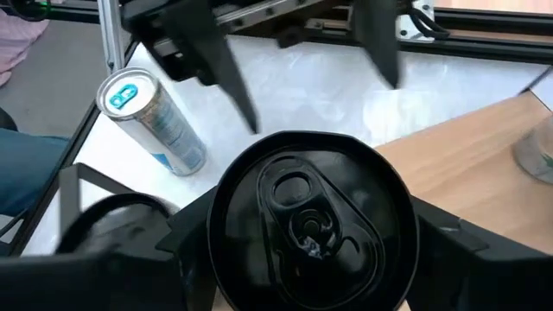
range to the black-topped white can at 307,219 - 7.9 centimetres.
